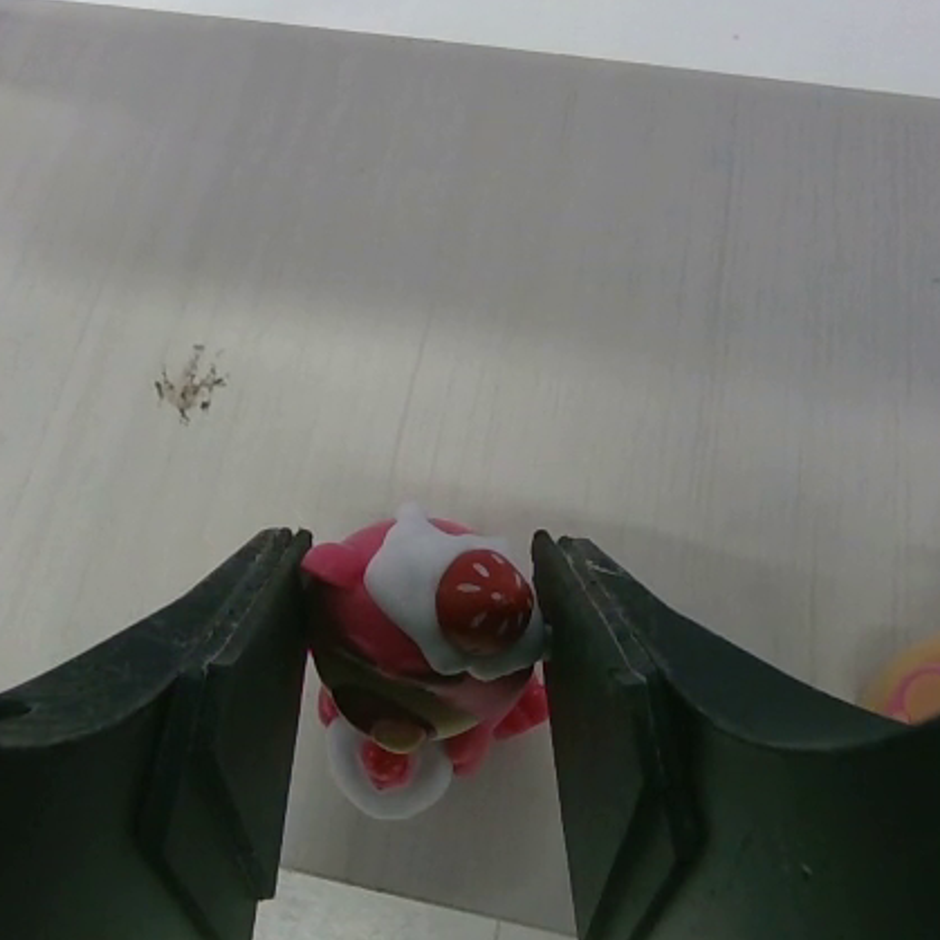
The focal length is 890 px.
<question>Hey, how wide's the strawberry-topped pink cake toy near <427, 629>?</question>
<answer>3.4 cm.</answer>
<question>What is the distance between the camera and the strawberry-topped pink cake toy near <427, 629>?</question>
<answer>11.6 cm.</answer>
